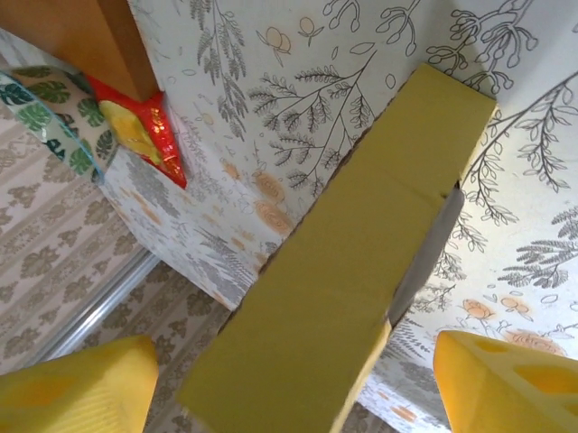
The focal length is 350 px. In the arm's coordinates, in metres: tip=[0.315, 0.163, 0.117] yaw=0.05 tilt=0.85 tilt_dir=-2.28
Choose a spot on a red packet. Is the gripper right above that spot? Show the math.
Red packet: pixel (143, 130)
Where the gripper would land: (456, 123)
Error right in the picture ~ -0.212 m
Error up in the picture ~ -0.106 m
Picture right, in the arm's axes = (cos(yaw), sin(yaw)) = (cos(0.05), sin(0.05)) = (0.999, 0.050)
Picture up, in the arm's axes = (-sin(yaw), cos(yaw)) = (-0.050, 0.999)
Move = error right * picture right + error up * picture up = -0.212 * (0.999, 0.050) + (-0.106) * (-0.050, 0.999) = (-0.206, -0.116) m
Goal = tip + move = (0.315, 0.163) + (-0.206, -0.116) = (0.109, 0.047) m
Distance to move = sqrt((-0.206)**2 + (-0.116)**2) = 0.236 m
Lined up (within 0.02 m)? 0.236 >= 0.02, so no
